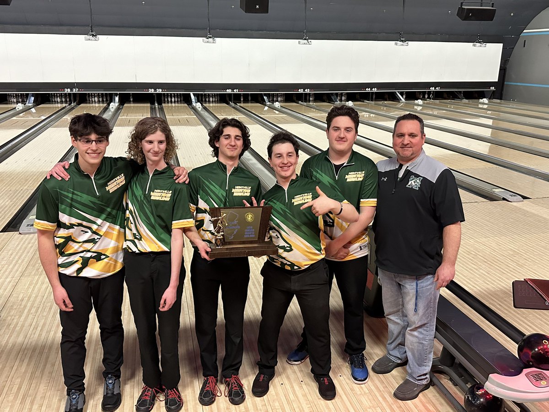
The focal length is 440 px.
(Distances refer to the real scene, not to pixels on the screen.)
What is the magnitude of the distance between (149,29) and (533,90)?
31.9 ft

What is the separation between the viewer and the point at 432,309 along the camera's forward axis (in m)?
1.94

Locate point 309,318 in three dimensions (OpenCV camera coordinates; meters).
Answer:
(0.15, 0.49, 1.93)

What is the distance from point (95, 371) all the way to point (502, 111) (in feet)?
33.9

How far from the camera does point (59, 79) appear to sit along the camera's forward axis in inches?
383

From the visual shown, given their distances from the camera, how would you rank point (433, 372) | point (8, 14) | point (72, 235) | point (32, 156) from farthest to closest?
point (8, 14), point (32, 156), point (433, 372), point (72, 235)

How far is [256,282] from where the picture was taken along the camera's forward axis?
2949mm

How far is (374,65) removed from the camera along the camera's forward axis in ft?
37.8

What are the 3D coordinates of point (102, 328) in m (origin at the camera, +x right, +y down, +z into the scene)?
(-0.75, 0.53, 1.91)

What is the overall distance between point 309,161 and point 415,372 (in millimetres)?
1074

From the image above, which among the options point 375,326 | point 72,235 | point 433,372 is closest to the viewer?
point 72,235

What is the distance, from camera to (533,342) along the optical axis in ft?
5.26

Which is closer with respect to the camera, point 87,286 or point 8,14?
point 87,286

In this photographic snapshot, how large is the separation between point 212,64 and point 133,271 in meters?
9.49

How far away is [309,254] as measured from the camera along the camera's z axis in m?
1.86

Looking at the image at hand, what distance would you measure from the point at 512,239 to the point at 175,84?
8730 millimetres

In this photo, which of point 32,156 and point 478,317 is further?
point 32,156

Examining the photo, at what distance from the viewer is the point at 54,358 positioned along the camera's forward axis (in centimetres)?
213

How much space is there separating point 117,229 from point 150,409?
2.51ft

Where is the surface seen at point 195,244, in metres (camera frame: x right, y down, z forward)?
(-0.33, 0.16, 1.81)

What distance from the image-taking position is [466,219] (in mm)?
3668

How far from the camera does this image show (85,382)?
2004mm

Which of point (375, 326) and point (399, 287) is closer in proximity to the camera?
point (399, 287)
